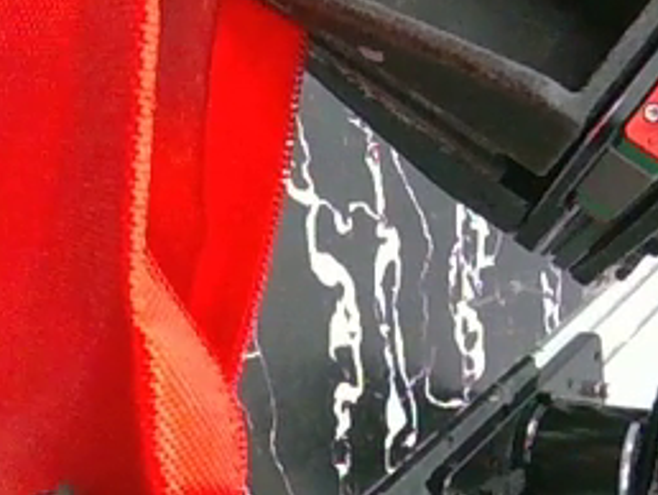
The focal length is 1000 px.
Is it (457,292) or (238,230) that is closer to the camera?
(238,230)

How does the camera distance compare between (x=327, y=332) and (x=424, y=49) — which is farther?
(x=327, y=332)

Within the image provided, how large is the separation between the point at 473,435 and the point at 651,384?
26.2cm

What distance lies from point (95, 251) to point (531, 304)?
0.47 m

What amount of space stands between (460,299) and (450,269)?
2.0cm

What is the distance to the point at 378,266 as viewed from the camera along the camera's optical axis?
0.45 m

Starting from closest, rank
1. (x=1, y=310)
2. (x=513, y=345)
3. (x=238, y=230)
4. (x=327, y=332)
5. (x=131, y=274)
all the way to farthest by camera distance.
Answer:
1. (x=131, y=274)
2. (x=1, y=310)
3. (x=238, y=230)
4. (x=327, y=332)
5. (x=513, y=345)

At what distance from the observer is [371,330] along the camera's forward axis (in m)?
0.44

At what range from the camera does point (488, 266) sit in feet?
1.75

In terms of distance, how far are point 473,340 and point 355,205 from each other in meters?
0.13

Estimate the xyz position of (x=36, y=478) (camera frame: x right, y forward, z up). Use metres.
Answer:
(-0.048, 0.159, -0.038)

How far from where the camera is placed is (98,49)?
0.437ft

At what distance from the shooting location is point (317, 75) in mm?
192

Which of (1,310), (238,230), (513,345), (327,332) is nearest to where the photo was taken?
(1,310)

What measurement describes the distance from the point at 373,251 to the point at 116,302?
1.033 feet

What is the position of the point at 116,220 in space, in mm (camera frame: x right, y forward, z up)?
(-28, 133, 4)

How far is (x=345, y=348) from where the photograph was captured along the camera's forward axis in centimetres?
42.9

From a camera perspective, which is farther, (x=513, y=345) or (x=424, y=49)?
(x=513, y=345)

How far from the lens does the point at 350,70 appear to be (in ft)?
0.59

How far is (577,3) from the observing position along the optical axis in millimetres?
162

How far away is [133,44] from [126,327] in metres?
0.04

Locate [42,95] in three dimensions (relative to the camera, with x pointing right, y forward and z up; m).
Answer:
(-0.041, 0.142, 0.022)

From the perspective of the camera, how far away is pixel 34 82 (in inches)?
5.60
